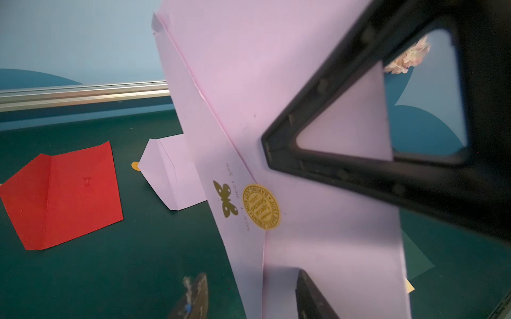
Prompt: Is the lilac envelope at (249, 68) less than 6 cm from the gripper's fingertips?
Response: no

